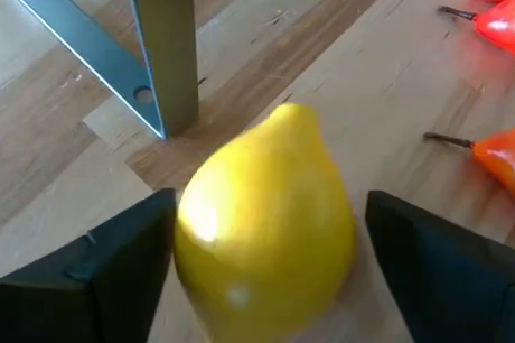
How far is the orange-yellow pear-shaped toy fruit located at (x=264, y=230) displaced sideways from the gripper fingers? I need it in centimetres.
left 0.4 centimeters
So how far away from us is the orange-yellow pear-shaped toy fruit located at (x=264, y=230) in this picture? I need it in centimetres.
8.1 centimeters
